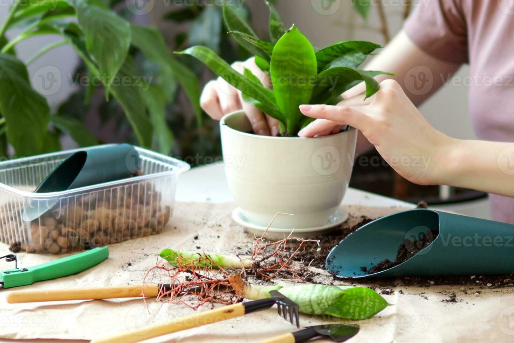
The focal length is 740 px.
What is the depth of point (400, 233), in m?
0.765
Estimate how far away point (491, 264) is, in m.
0.715
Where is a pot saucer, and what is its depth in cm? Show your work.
Location: (285, 232)
Endpoints: (236, 222), (346, 220)
Apparent size = √((346 - 236)² + (222 - 220)²) = 110 px
Actual size ≈ 12.2 cm
Distance = focal length · actual size / apparent size = 740 · 12.2 / 110 = 82.1 cm
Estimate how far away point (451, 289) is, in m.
0.712
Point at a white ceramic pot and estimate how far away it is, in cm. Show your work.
Location: (286, 174)
Endpoints: (224, 159), (346, 188)
Apparent size = √((346 - 224)² + (188 - 159)²) = 125 px
Actual size ≈ 13.5 cm
Distance = focal length · actual size / apparent size = 740 · 13.5 / 125 = 79.9 cm
